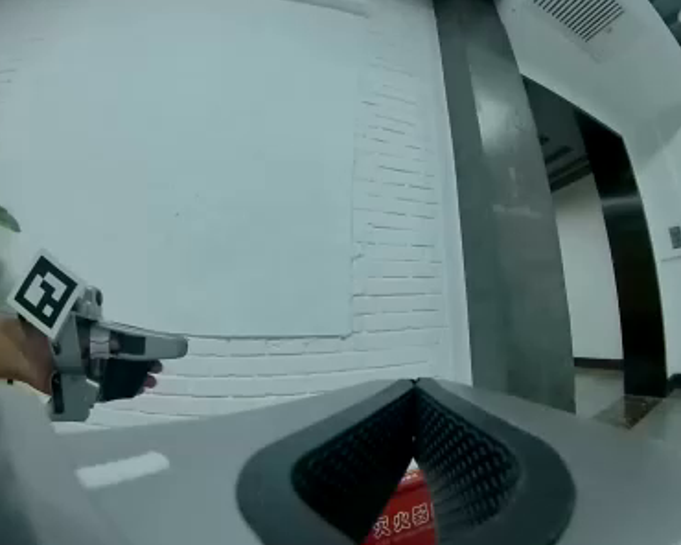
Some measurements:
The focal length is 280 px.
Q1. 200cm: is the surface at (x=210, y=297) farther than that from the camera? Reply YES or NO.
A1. NO

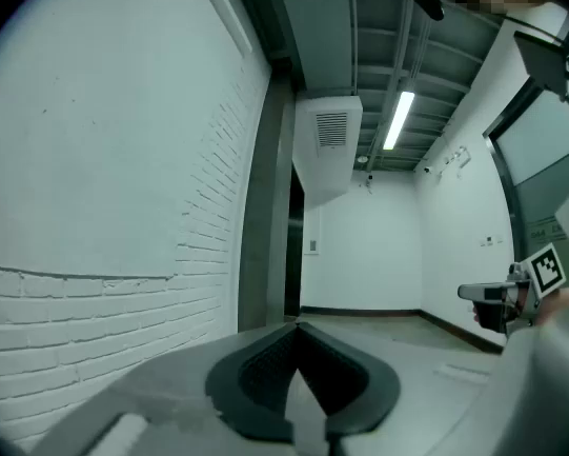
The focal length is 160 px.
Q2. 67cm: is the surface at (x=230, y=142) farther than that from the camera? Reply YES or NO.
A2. YES

